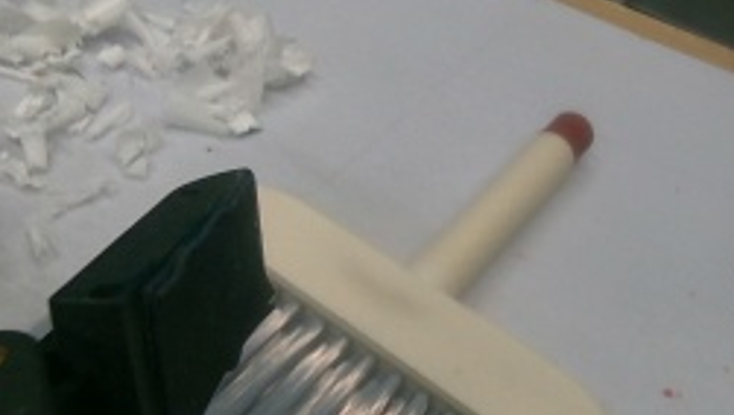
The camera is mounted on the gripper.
1. Depth reading at the spot at pixel <530, 27>?
That's 16.1in.
2. Depth reading at the spot at pixel <554, 320>?
That's 9.1in.
3. Depth reading at the spot at pixel <712, 135>?
That's 13.4in.
